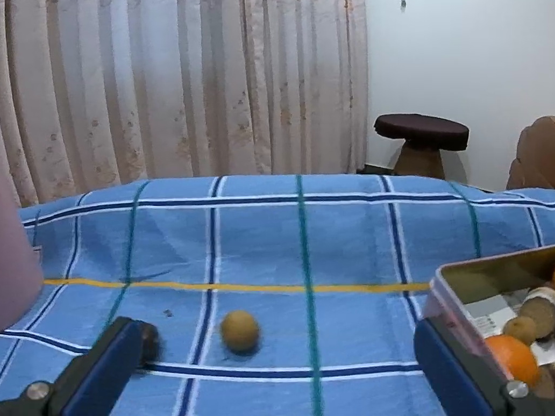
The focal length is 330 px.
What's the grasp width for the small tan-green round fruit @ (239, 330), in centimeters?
2.5 centimeters
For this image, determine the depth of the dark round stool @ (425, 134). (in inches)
66.7 inches
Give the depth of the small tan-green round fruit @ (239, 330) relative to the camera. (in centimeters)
20.1 centimeters
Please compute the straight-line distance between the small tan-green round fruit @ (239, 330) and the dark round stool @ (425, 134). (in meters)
1.828 meters
